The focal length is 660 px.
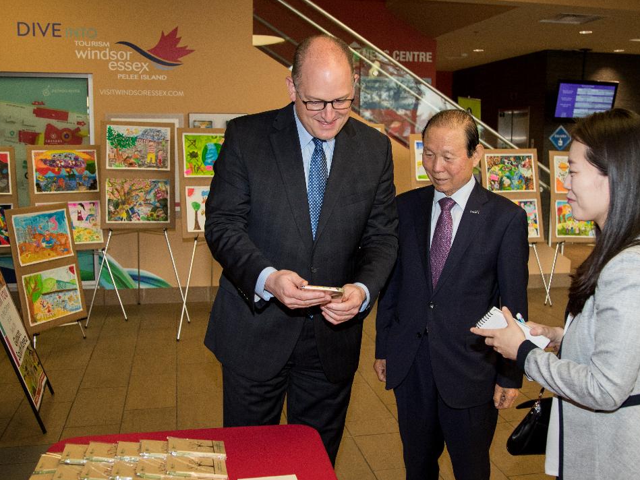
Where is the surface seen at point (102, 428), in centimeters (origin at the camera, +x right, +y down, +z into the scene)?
(-134, 116, 400)

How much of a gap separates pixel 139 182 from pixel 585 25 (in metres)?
7.33

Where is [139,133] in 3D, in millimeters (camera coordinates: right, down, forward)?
(-1741, -1026, 6344)

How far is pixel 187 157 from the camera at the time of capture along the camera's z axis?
627cm

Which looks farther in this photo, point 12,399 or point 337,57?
point 12,399

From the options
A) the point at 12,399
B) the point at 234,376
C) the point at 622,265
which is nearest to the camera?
the point at 622,265

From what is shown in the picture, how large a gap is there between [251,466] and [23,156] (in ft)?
19.9

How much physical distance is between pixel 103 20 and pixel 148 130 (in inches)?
53.1

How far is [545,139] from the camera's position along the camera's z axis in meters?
13.1

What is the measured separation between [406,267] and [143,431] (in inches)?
89.9

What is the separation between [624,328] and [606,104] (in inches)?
497

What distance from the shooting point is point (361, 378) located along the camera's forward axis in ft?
16.6

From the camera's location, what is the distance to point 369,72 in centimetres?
787

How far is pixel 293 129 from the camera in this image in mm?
2287

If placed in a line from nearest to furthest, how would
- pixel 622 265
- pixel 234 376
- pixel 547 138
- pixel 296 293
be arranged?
pixel 622 265 < pixel 296 293 < pixel 234 376 < pixel 547 138

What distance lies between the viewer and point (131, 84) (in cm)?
684

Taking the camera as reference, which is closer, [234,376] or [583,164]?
[583,164]

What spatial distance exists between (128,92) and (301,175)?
517 centimetres

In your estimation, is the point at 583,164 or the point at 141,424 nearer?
the point at 583,164

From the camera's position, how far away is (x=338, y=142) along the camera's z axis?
230 centimetres

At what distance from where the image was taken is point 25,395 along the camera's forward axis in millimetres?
3783

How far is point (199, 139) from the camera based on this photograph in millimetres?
6318

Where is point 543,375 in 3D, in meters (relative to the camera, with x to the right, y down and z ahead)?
(0.58, 0.35, 1.69)
